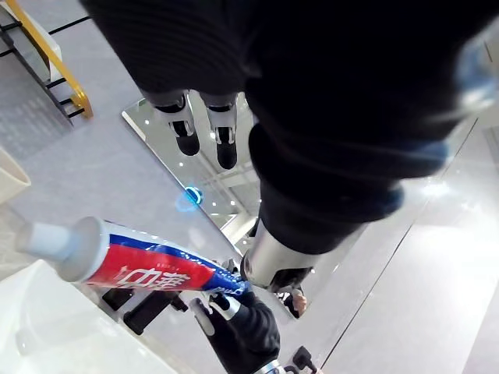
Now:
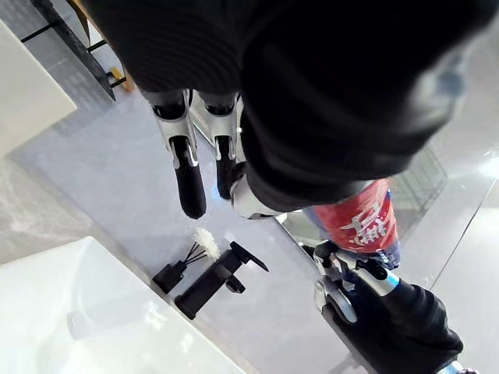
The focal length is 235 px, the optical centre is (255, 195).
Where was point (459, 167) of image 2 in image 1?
hidden
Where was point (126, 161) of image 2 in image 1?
[82, 184]
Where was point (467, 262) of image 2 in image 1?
[397, 275]
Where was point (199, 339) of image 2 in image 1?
[144, 353]
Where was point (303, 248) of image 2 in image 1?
hidden
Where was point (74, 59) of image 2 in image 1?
[34, 85]
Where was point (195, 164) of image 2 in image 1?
moved
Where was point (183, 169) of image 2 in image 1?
moved
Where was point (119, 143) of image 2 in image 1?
[76, 166]
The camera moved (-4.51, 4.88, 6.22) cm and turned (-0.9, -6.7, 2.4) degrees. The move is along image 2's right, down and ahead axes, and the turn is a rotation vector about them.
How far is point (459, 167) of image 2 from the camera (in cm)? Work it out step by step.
In image 1: hidden, so can't triangulate
Estimated depth ≈ 87.4 cm
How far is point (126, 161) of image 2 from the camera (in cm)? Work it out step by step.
In image 1: (82, 184)
Lens distortion: small
Without the rotation = (82, 184) rotated by (0.9, 6.7, -2.4) degrees = (121, 187)
Parallax in y = 187 - 161 = 26 px
Pixels from centre = 187 - 195 = -8 px
Depth = (focal length × move down - pixels from centre × move ahead) / parallax = (235 × 4.88 - (-8) × 6.22) / 26 = (1146.8 - (-49.76)) / 26 = 1196.56 / 26 = 46.0 cm
